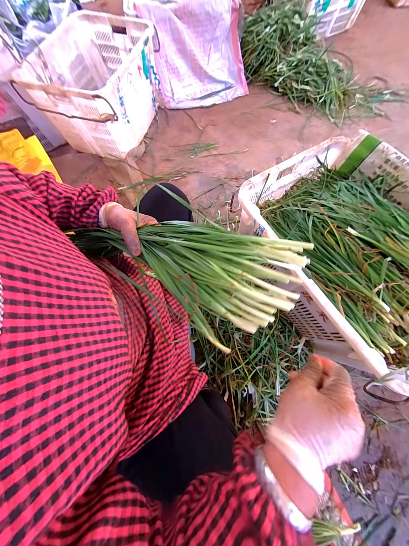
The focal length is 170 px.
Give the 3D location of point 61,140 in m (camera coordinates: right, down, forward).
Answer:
(-0.939, -0.869, 1.142)

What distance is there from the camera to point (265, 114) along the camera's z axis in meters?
1.276

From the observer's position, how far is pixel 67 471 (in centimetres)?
13.2

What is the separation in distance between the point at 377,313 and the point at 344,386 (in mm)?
362

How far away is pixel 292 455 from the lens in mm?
171

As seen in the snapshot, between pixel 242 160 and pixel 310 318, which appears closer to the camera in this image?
pixel 310 318

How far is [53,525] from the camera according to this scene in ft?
0.461

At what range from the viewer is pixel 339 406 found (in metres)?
0.184

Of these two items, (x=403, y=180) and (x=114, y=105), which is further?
(x=114, y=105)

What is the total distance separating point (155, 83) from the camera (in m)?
1.132

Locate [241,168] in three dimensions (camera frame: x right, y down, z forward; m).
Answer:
(0.232, -0.658, 1.089)

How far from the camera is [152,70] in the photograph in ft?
3.486

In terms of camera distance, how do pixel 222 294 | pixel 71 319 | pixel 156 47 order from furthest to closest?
pixel 156 47 > pixel 222 294 > pixel 71 319

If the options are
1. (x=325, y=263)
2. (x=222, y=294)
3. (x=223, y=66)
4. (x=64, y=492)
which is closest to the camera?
(x=64, y=492)

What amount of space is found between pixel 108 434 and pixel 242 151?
1404 millimetres

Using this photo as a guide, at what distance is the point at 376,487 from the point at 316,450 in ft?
2.889

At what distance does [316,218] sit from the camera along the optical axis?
21.61 inches

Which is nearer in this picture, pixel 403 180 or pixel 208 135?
pixel 403 180

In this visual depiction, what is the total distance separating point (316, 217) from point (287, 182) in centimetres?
23.9

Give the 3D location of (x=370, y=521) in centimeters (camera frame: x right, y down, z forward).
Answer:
(58.1, 86.7, 60.6)

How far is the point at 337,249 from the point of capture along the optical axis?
0.509 meters

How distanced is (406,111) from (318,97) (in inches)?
25.18

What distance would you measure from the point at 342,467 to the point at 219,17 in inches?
93.06
